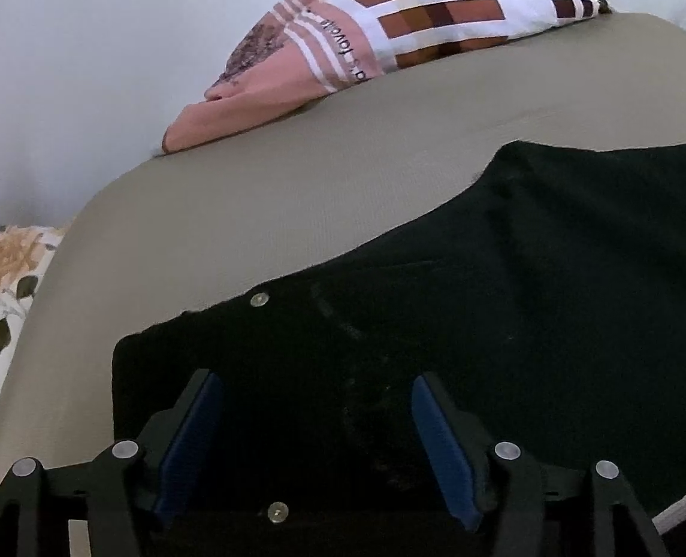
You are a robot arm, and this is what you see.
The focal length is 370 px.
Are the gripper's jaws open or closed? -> The gripper's jaws are open.
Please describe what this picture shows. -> A gripper with blue pads is held over a black garment lying on a beige padded surface, with a patterned pink, white and brown cloth behind it.
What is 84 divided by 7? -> 84 divided by 7 is 12.
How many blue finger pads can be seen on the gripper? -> There are two blue finger pads.
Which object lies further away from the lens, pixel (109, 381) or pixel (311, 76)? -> Pixel (311, 76).
